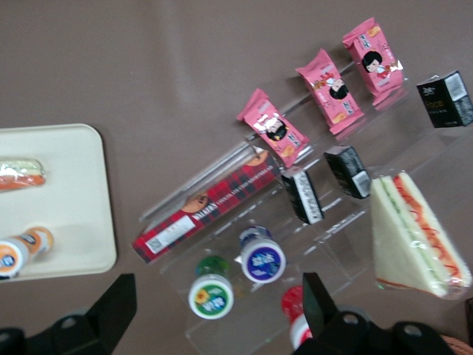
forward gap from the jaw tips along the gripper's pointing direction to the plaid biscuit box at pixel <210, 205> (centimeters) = 25
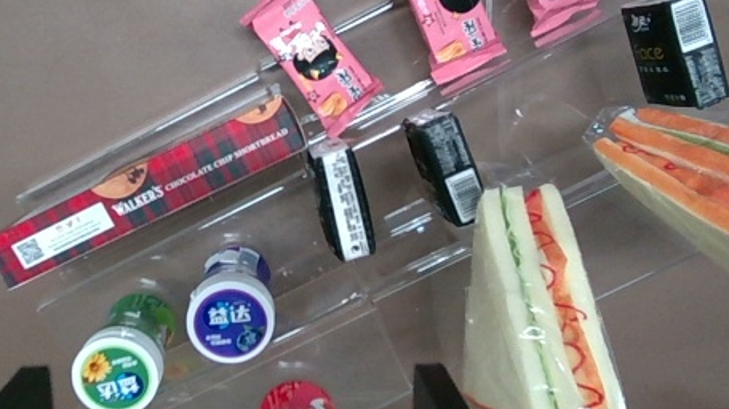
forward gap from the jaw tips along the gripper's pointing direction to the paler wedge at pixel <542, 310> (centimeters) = 18
